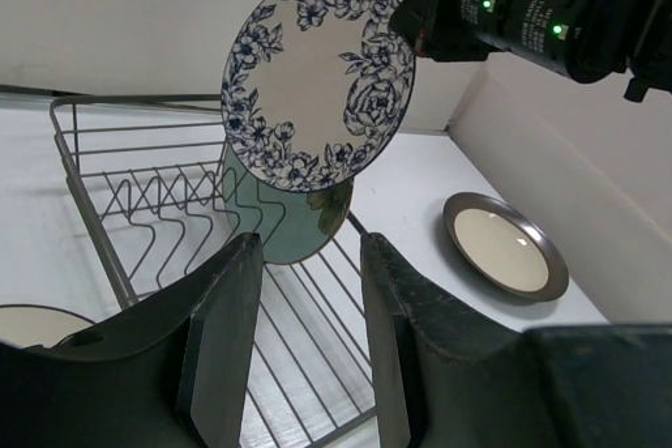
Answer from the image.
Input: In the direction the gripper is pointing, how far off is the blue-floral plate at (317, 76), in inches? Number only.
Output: 12.1
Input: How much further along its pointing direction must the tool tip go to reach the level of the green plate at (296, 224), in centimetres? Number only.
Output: 23.7
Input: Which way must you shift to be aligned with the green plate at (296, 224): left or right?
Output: left
